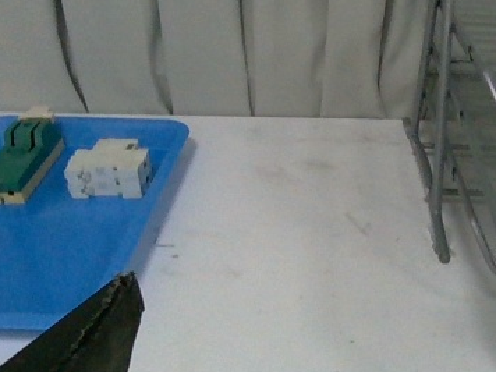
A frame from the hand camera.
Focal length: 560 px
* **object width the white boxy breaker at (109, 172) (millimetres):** 84
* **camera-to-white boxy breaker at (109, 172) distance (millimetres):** 568
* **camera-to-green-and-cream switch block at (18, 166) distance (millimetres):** 578
